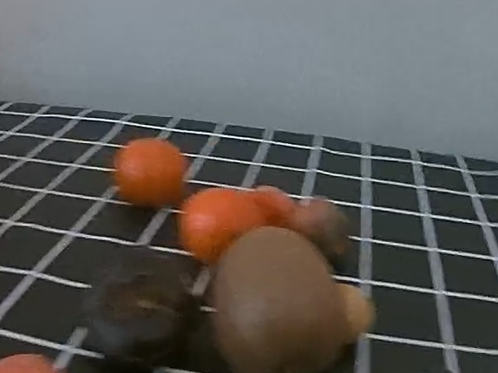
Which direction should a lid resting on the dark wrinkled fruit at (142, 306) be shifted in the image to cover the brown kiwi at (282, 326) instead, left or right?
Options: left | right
right
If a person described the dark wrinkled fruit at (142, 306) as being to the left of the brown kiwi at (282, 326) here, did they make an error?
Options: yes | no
no
